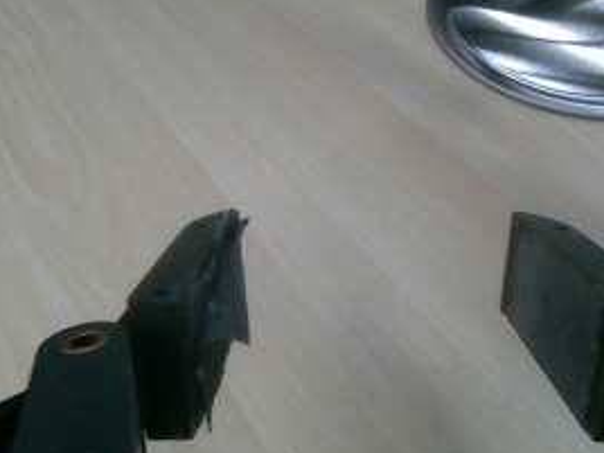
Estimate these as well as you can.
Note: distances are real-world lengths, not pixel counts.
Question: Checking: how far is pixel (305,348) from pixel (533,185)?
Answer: 4.1 inches

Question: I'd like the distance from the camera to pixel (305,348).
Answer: 6.2 inches

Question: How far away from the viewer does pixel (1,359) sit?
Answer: 6.7 inches

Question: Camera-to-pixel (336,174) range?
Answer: 7.6 inches

